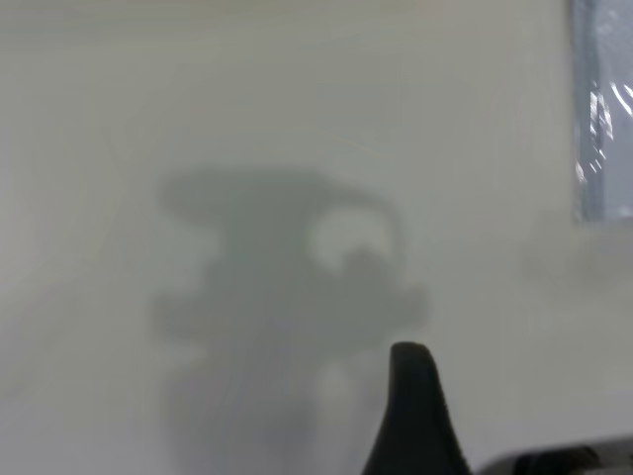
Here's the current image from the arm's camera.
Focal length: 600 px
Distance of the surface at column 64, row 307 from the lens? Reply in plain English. Its depth is about 0.368 m.
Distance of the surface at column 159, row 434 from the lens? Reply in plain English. Its depth is about 0.376 m.
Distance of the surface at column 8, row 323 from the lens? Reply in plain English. Its depth is about 0.367 m.
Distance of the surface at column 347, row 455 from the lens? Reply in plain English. Its depth is about 0.384 m.
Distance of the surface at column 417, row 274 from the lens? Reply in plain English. Its depth is about 0.380 m.
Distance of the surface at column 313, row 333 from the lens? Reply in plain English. Its depth is about 0.378 m.
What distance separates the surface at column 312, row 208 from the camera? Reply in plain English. I'd estimate 0.374 m.
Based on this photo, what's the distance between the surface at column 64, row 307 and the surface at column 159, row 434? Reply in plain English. Roughly 0.097 m.
